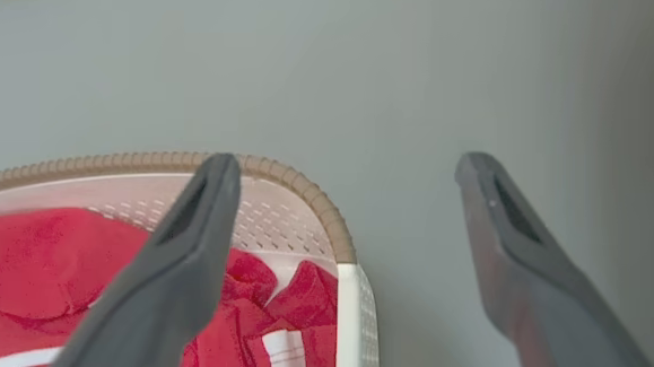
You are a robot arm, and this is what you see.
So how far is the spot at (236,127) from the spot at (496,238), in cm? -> 39.1 cm.
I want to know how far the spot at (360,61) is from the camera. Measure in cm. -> 44.8 cm.
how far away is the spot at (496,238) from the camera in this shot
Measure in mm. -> 90 mm.
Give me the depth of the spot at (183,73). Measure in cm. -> 49.8 cm.
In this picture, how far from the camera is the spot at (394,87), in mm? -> 432 mm.
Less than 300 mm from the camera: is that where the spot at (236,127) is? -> No.
